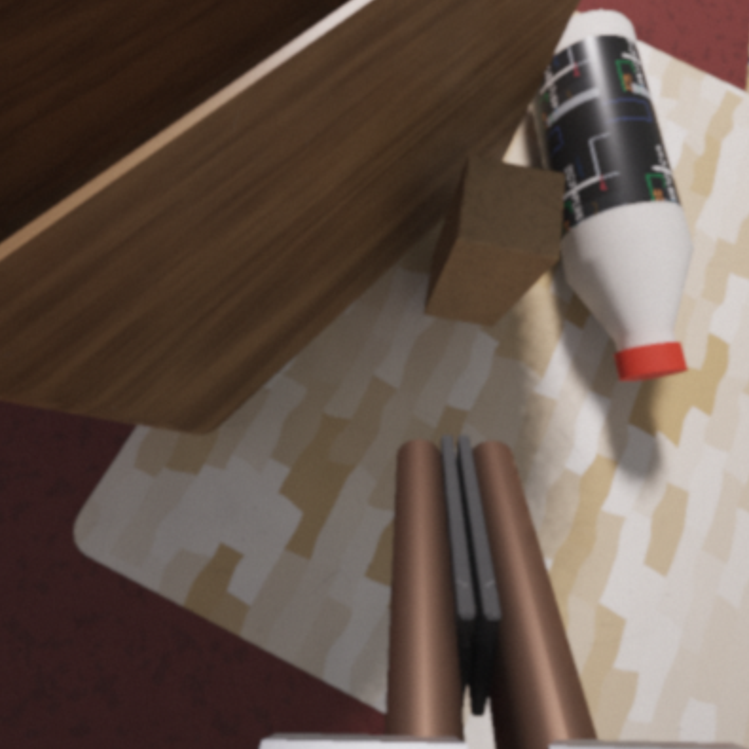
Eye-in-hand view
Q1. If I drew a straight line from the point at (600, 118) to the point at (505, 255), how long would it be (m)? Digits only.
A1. 0.11

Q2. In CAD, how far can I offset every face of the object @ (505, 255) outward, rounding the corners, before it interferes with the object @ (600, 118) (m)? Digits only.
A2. 0.03

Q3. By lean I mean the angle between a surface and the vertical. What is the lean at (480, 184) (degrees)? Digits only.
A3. 90

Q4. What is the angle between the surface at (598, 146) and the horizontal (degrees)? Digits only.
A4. 35

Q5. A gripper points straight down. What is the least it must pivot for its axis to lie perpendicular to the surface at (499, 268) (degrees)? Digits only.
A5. 90

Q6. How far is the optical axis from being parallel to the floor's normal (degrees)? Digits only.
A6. 11

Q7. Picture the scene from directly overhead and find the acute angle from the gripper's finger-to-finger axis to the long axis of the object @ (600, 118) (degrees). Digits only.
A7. 83

